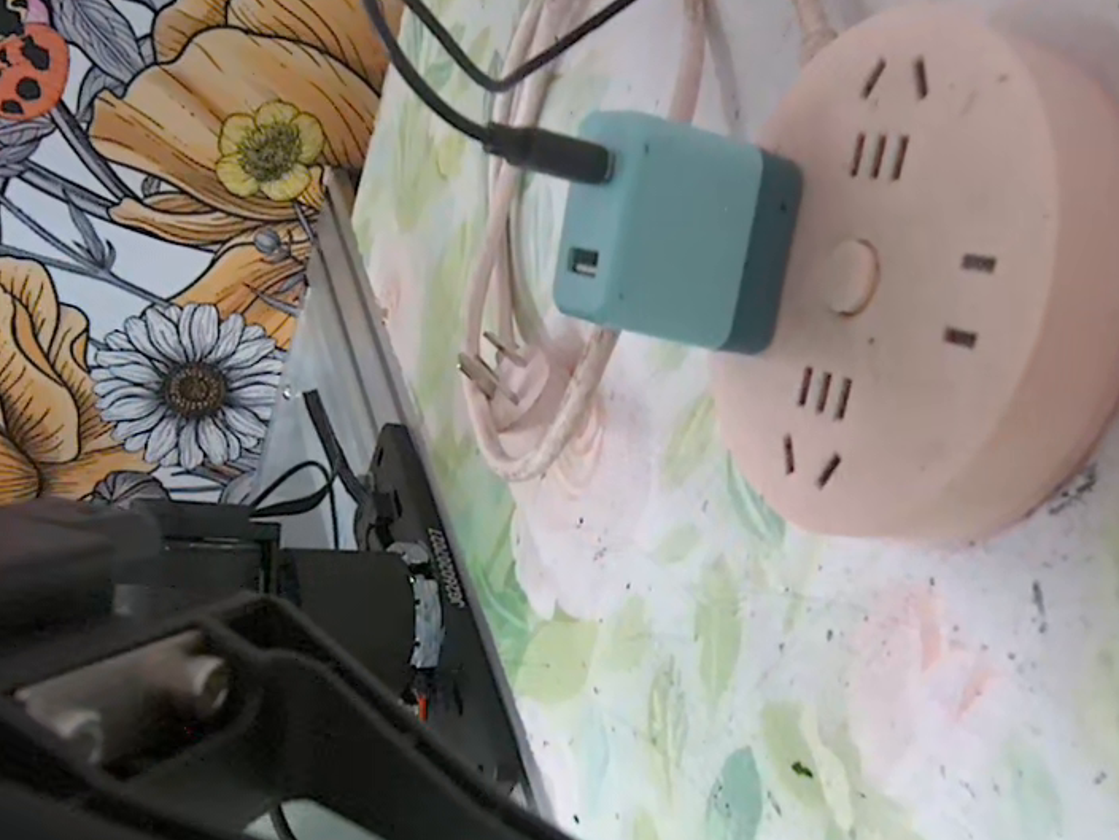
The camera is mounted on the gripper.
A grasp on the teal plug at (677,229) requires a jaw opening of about 4.9 cm.
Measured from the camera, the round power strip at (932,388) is 20.3 cm away.
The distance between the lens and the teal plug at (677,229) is 22.2 cm.
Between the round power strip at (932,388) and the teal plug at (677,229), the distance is 6.1 cm.
